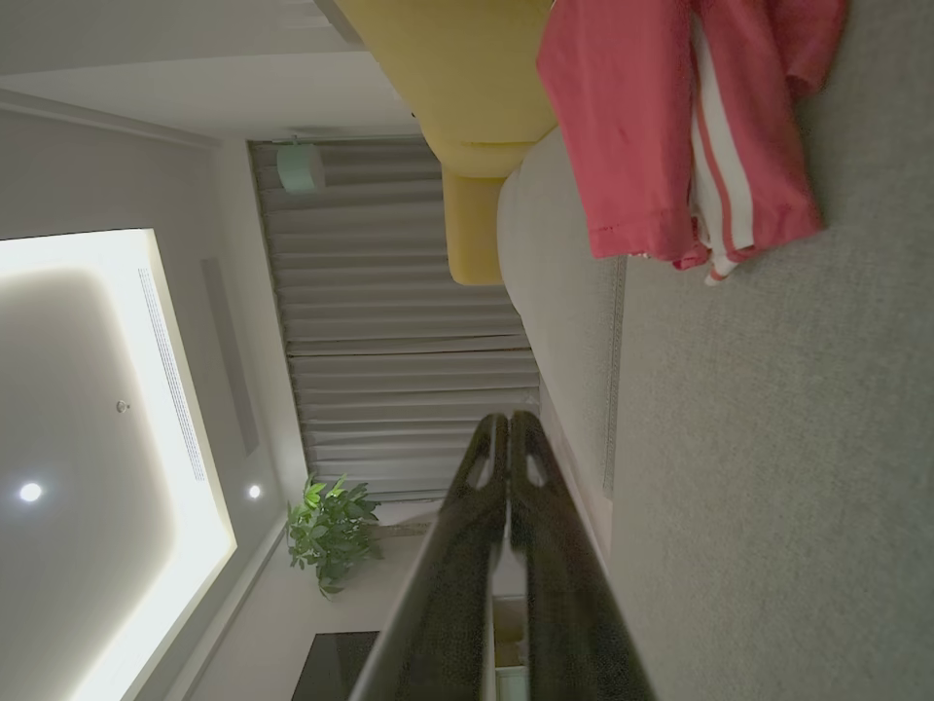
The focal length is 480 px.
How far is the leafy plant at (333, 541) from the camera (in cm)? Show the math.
Physical span ≈ 70.4 cm
Edge pixels: (329, 490), (338, 591)
Span in pixels = sqrt((338 - 329)^2 + (591 - 490)^2) = 101 px
Depth = focal length * physical span / span in pixels = 480 * 70.4 / 101 = 334.6 cm
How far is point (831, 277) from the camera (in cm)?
14.7
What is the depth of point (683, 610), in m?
0.257
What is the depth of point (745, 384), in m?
0.193
